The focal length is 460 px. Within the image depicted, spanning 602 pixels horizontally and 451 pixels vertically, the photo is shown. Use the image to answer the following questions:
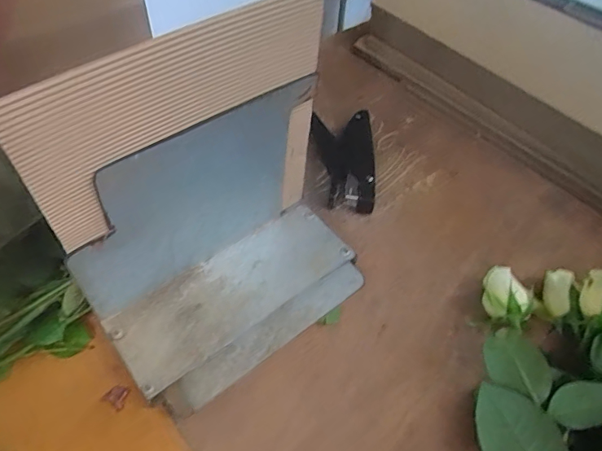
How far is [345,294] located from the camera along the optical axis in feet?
1.40

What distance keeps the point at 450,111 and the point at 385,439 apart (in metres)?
0.43

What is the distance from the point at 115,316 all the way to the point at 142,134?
0.577 feet

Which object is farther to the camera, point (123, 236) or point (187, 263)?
point (187, 263)

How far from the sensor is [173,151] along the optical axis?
30.5 cm

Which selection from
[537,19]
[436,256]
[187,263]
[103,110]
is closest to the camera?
[103,110]

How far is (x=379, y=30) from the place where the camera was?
648 mm

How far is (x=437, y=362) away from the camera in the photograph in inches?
15.97

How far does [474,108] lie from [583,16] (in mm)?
238

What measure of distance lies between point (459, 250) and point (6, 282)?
422mm

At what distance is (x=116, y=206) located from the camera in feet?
1.00

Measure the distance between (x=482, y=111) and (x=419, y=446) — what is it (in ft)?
1.35

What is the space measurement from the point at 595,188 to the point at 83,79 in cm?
53.0

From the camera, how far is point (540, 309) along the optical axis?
44.2cm

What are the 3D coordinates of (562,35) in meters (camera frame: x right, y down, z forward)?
(0.353, -0.257, 0.639)

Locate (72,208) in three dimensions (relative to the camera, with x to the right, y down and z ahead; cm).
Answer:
(-14.1, -1.0, 28.3)

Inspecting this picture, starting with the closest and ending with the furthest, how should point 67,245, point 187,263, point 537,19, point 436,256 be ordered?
point 67,245 < point 187,263 < point 436,256 < point 537,19

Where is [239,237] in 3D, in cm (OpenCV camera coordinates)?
(-5.8, 1.1, 44.0)

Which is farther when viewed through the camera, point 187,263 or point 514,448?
point 187,263

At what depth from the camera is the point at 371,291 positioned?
445 mm

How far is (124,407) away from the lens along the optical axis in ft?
1.18

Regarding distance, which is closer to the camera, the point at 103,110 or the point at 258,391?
the point at 103,110

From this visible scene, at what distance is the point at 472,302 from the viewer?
1.452 feet
